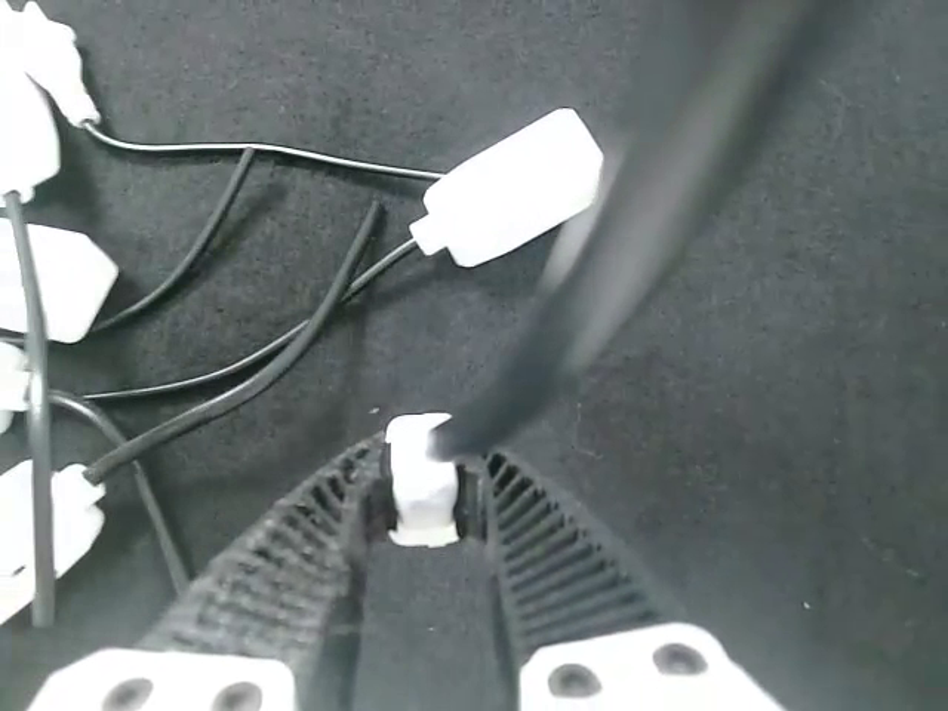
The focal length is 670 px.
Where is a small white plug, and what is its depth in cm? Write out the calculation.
Pixel: (422, 482)
Edges: (393, 482), (457, 479)
Apparent size = sqrt((457 - 393)^2 + (482 - 479)^2) = 64 px
Physical size: about 1.1 cm
Distance = focal length * physical size / apparent size = 670 * 1.1 / 64 = 11.5 cm
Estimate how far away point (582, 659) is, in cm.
7.6
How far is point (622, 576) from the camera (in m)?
0.09
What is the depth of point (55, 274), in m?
0.19
